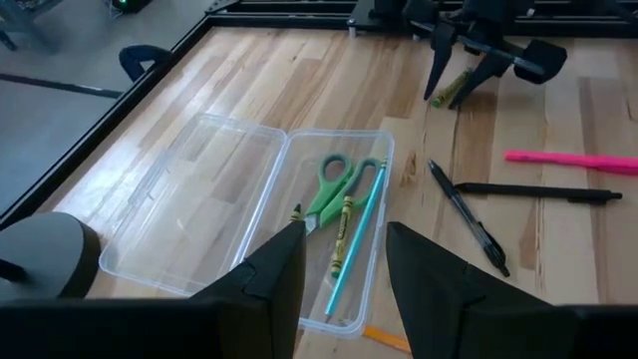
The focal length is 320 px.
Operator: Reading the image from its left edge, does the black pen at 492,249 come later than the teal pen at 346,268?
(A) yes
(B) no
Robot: A
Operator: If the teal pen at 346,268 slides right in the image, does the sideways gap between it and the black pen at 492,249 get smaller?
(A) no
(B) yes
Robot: B
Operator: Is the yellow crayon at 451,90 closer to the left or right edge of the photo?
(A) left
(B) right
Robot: B
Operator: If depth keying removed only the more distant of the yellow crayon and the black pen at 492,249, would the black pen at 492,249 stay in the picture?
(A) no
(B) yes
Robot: B
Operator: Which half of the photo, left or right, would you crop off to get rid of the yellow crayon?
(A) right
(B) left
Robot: A
